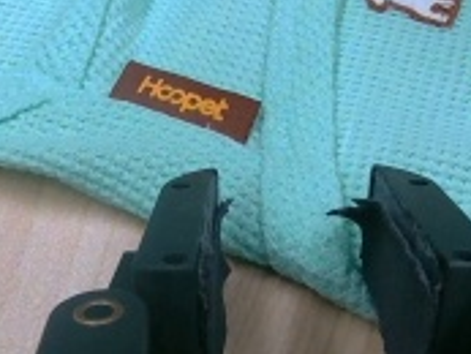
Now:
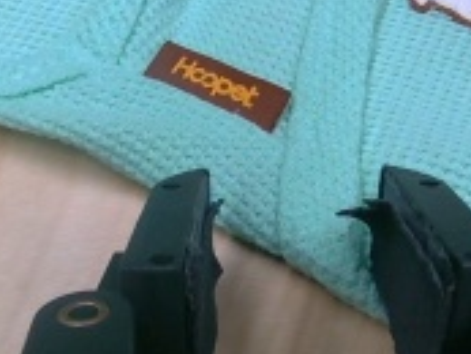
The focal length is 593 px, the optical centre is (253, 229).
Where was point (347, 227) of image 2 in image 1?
moved
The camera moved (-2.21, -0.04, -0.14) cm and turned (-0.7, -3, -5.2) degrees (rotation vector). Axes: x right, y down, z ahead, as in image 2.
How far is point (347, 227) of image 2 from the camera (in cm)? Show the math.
Match in image 1: it moved, so can't triangulate
Estimated depth ≈ 10.3 cm
